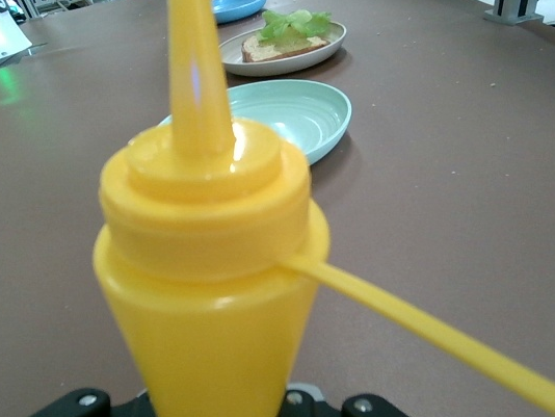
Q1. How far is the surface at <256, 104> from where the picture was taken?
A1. roughly 46.2 centimetres

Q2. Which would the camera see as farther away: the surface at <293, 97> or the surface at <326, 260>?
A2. the surface at <293, 97>

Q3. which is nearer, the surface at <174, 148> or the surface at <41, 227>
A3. the surface at <174, 148>

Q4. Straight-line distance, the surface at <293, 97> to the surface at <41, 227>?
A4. roughly 28.6 centimetres

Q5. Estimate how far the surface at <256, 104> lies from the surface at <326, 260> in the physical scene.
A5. roughly 25.8 centimetres

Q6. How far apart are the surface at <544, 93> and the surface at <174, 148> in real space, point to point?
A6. roughly 43.9 centimetres

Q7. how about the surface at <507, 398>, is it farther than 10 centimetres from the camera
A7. yes

